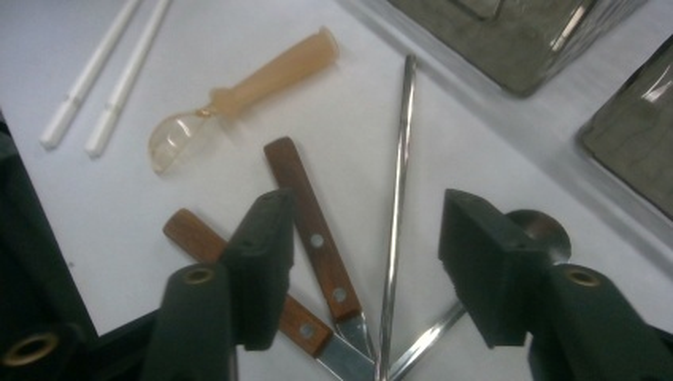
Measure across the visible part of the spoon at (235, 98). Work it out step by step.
Physical size ~ 12.6 cm
Edge pixels: (149, 154), (332, 37)
Apparent size = sqrt((332 - 149)**2 + (154 - 37)**2) = 217 px
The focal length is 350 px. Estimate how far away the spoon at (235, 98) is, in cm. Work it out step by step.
Distance = focal length * physical size / apparent size = 350 * 12.6 / 217 = 20.3 cm
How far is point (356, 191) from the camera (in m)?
0.181
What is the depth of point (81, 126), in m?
0.212
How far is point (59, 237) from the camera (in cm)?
18.3
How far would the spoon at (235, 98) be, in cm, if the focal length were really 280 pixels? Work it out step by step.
Distance = focal length * physical size / apparent size = 280 * 12.6 / 217 = 16.3 cm
